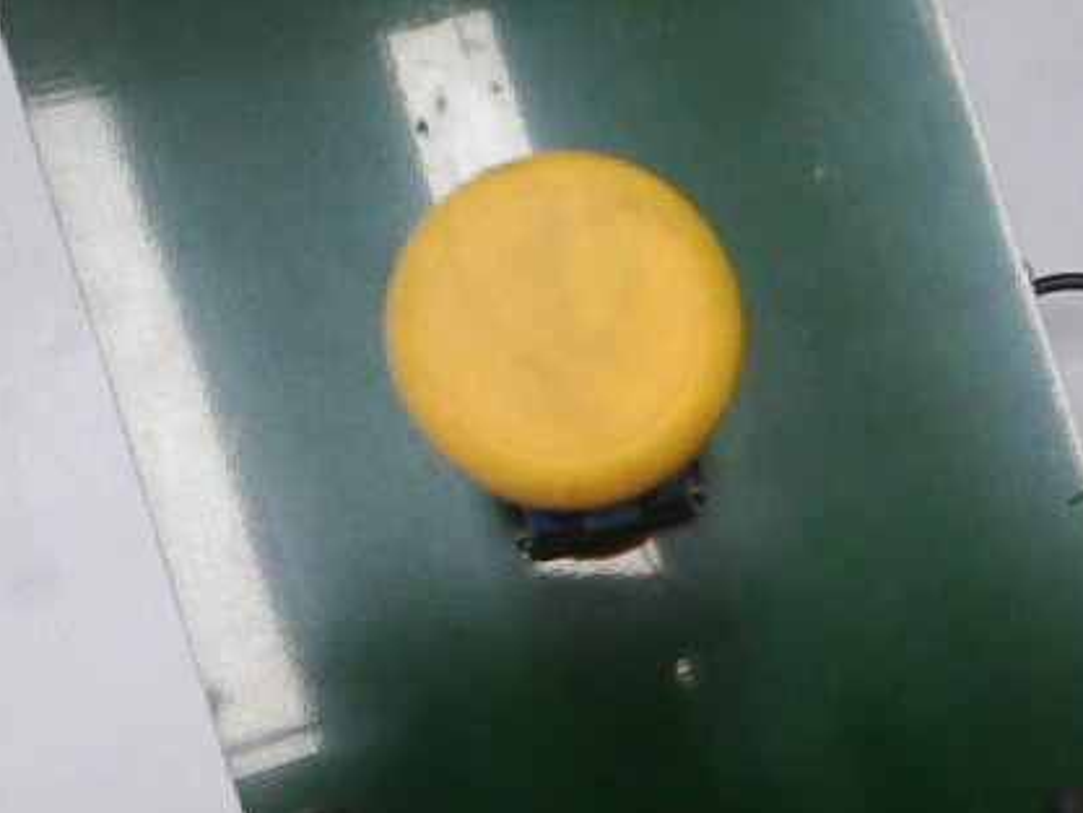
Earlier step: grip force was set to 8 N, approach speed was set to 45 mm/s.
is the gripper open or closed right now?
I can't tell, as no gripper fingers are clearly visible in this photo.
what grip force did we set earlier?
The grip force was set to 8 N.
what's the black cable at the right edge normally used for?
Carrying power or signals
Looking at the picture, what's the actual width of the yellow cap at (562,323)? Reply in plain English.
My estimate is 3.9 centimetres.
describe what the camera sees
A round yellow object, with a small dark part showing from under it, is above a shiny green surface that has bright light reflections on it.
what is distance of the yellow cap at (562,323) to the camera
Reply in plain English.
Roughly 14.0 centimetres from the viewpoint.
